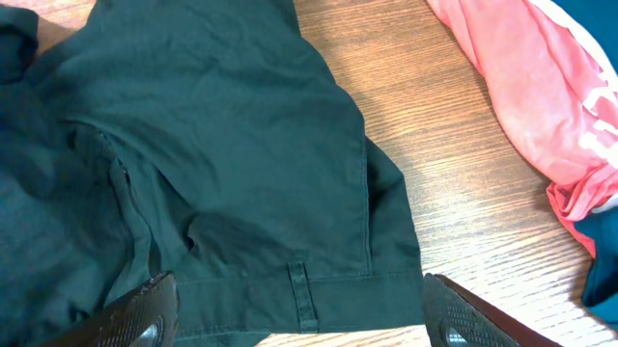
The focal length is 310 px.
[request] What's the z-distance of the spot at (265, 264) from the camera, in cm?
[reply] 25 centimetres
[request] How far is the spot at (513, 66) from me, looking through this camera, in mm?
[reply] 289 millimetres
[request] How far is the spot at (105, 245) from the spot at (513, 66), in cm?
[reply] 39 centimetres
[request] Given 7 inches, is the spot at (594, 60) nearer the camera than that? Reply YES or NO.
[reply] NO
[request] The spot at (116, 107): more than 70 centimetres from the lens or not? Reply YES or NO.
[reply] NO
